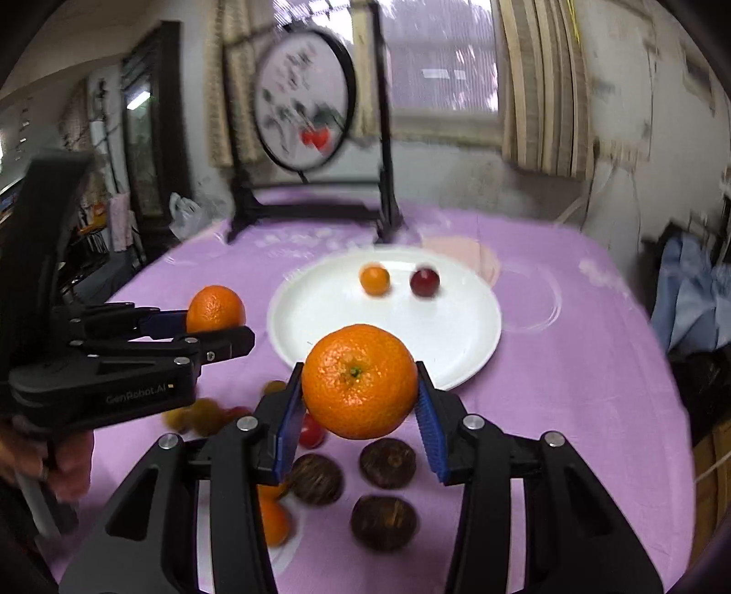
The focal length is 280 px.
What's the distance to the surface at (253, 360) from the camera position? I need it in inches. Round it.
approximately 11 in
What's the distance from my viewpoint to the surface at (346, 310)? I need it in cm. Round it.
approximately 34 cm
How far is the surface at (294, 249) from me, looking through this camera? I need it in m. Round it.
approximately 0.48 m
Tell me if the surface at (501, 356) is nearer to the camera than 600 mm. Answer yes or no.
yes
